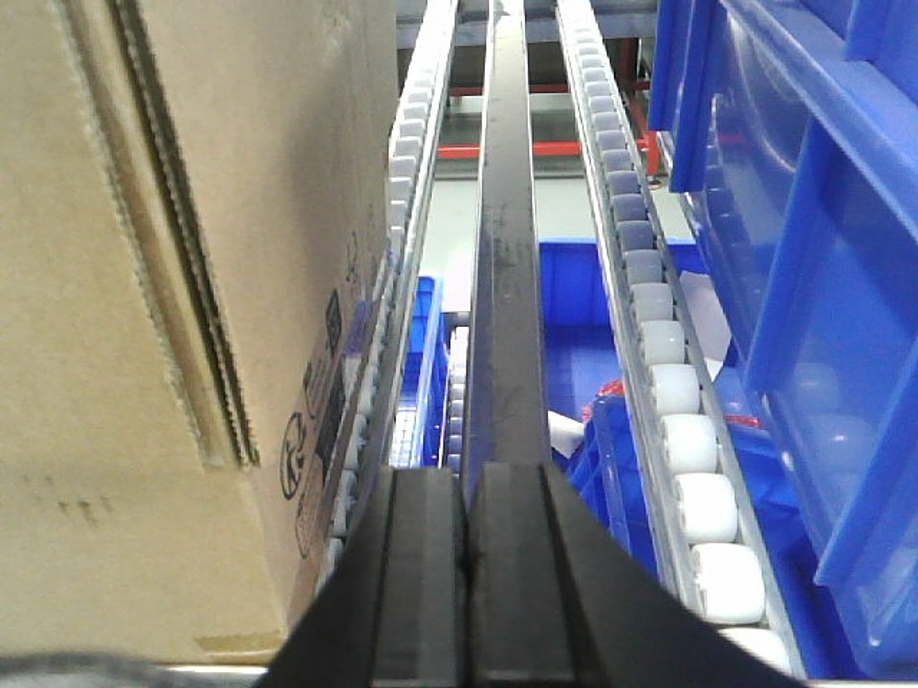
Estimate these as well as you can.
Side to side, the width of the white rollers is about 2.3 cm.
From the lens, the white rollers is about 34.5 cm away.
